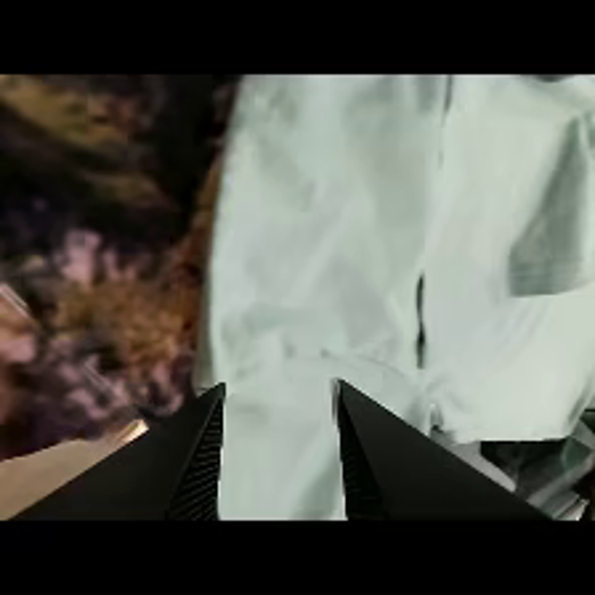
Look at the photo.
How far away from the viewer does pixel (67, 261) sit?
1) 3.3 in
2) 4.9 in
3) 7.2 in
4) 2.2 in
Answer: 3
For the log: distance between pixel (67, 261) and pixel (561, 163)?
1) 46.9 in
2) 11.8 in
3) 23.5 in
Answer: 2
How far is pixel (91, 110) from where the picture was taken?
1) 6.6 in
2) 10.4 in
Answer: 1
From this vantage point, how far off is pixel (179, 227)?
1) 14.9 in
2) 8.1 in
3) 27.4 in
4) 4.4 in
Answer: 2
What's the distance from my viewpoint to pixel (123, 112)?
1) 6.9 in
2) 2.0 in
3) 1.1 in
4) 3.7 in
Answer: 1
